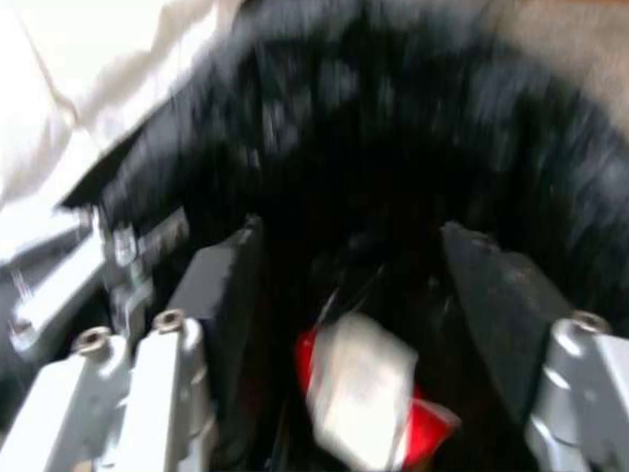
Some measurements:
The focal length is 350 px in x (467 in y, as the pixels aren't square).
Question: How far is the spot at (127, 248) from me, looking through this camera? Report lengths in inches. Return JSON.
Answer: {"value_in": 6.9}

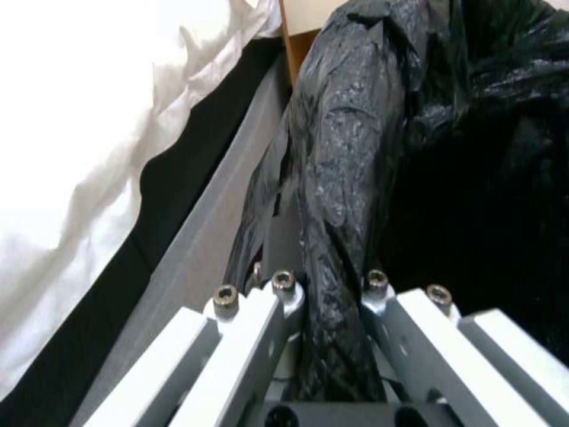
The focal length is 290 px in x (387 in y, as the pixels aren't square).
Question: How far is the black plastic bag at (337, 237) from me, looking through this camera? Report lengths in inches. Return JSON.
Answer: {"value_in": 4.0}

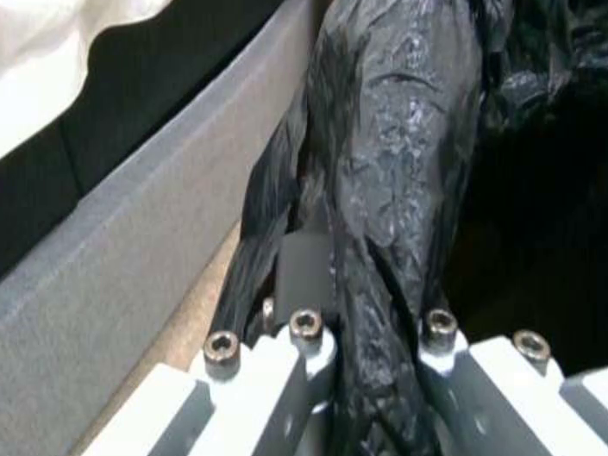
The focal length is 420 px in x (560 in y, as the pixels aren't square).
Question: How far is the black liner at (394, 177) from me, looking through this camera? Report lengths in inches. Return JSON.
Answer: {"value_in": 4.3}

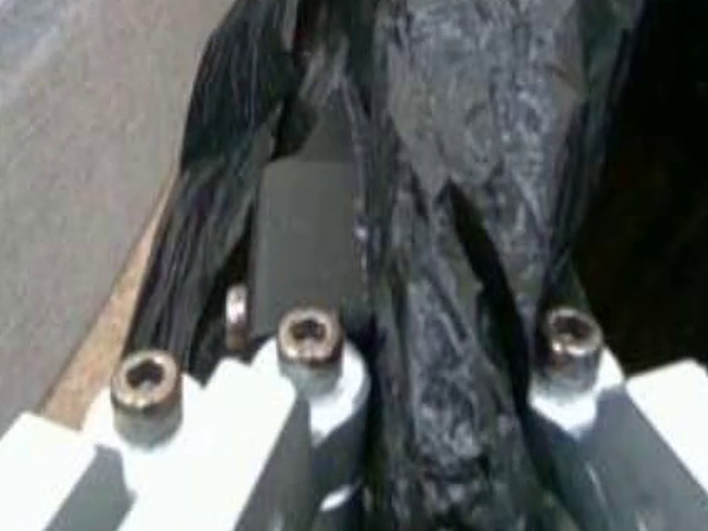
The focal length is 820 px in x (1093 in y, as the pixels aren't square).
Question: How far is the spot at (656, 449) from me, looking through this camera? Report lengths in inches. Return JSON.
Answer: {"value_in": 3.5}

